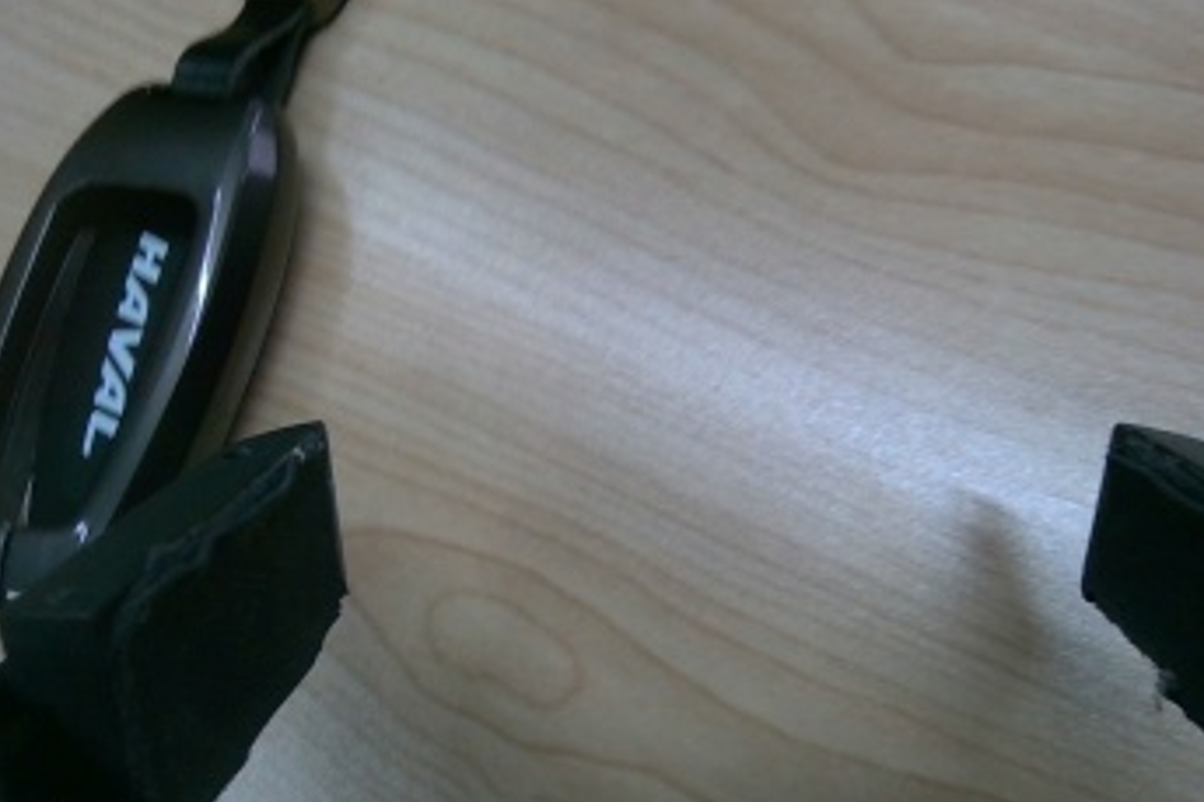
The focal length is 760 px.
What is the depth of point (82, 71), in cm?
15.4
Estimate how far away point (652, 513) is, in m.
0.118
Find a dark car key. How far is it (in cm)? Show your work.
Pixel: (131, 309)
Edges: (18, 241), (265, 331)
Span in pixels = √((265 − 18)² + (331 − 241)²) = 263 px
Actual span ≈ 4.1 cm
Distance from the camera = focal length × actual span ÷ span in pixels = 760 × 4.1 ÷ 263 = 11.8 cm
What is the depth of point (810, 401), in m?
0.120
